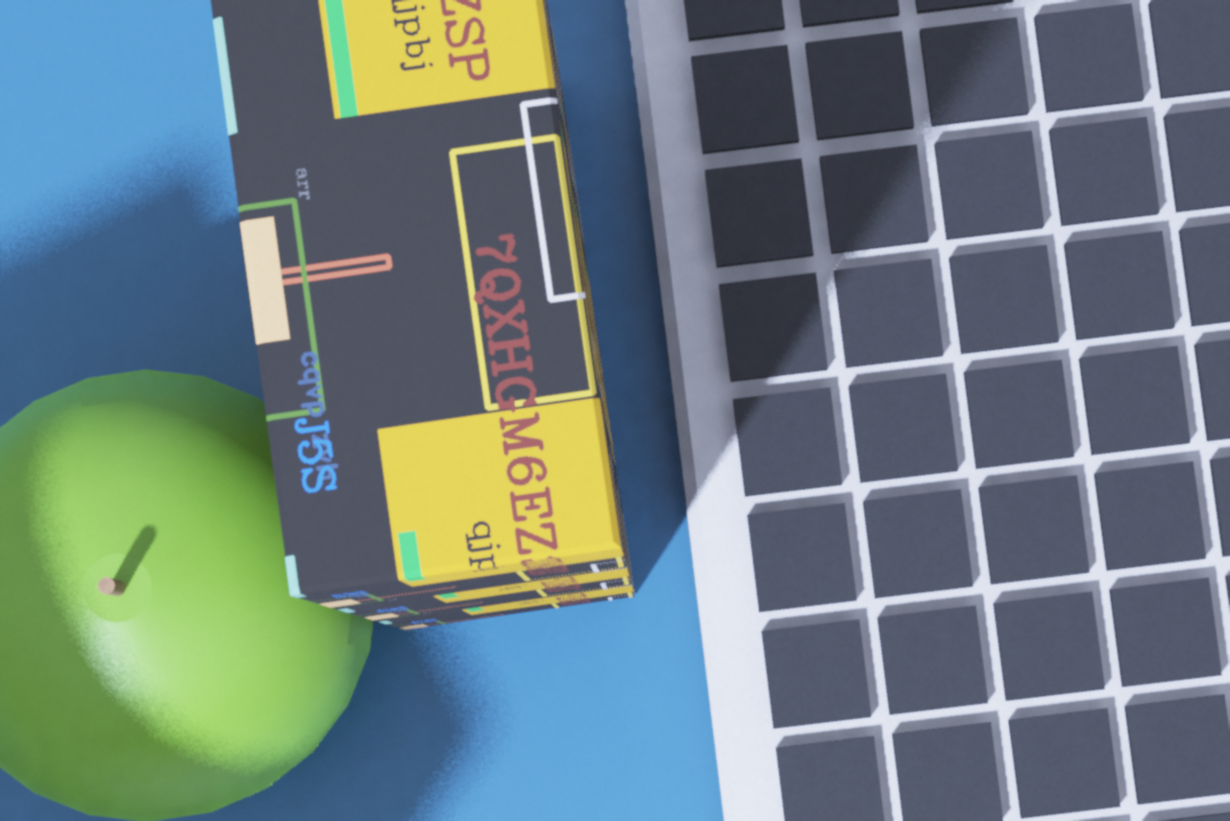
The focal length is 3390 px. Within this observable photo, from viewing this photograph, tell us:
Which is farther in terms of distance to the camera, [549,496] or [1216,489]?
[1216,489]

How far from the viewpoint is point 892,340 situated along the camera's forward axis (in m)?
0.553

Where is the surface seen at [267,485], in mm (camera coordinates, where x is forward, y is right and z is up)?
(513, -53, -11)

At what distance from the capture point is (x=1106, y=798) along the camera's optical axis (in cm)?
54.6

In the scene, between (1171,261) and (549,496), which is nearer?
(549,496)

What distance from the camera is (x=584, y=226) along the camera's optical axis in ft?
1.877

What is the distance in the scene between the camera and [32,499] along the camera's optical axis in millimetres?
508

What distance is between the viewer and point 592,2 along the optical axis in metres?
0.575

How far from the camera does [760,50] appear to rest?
55.7 cm

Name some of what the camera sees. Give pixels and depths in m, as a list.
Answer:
- box [421,307]: 0.394 m

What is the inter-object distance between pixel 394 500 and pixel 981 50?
19.8 cm

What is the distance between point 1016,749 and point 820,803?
3.3 cm

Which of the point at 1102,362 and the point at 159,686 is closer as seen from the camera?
the point at 159,686

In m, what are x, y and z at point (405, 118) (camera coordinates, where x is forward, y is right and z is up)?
(0.396, -0.025, 0.034)

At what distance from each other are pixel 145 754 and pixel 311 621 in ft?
0.104

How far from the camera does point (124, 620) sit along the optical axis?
1.647ft

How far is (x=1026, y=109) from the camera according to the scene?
21.87 inches

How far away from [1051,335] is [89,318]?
161 mm
